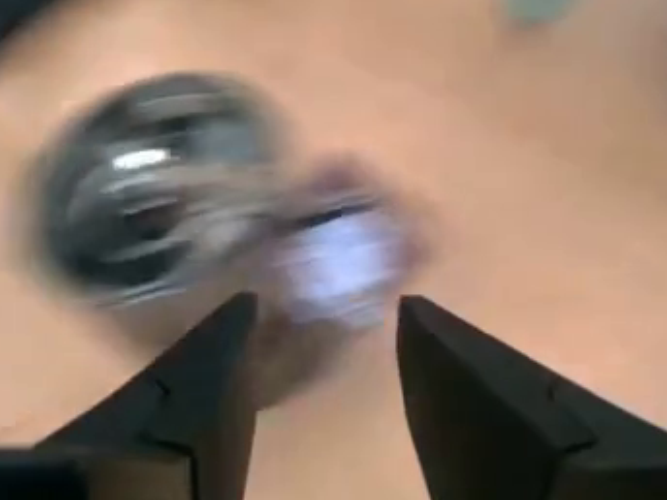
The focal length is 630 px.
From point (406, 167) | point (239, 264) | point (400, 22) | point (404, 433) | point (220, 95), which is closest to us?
point (239, 264)

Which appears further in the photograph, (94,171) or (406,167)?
(406,167)

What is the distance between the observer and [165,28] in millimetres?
343

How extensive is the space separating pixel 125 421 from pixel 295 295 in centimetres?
10.9

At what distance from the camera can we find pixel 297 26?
0.318 meters

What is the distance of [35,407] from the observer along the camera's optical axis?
239 mm

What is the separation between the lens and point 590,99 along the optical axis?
25.5cm

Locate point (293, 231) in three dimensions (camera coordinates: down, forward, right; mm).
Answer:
(-5, 163, -11)

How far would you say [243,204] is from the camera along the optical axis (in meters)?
0.153

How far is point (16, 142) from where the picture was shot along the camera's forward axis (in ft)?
1.056

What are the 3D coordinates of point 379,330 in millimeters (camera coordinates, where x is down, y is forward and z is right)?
(28, 226, 15)

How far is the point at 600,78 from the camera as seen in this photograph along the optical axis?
0.260m

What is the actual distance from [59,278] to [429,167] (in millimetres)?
153

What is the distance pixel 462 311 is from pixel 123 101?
13.2cm

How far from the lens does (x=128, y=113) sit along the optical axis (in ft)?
0.593

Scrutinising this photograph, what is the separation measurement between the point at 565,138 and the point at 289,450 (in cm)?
15.5

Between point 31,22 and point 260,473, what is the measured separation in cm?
32.4

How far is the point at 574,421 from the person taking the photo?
67 mm

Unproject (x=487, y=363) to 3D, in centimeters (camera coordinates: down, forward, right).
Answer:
(1.4, 8.0, 1.9)

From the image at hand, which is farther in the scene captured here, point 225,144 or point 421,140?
point 421,140

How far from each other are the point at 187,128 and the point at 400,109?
0.128m

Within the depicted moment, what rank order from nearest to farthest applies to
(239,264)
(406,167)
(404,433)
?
(239,264), (404,433), (406,167)

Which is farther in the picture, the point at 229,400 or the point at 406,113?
the point at 406,113
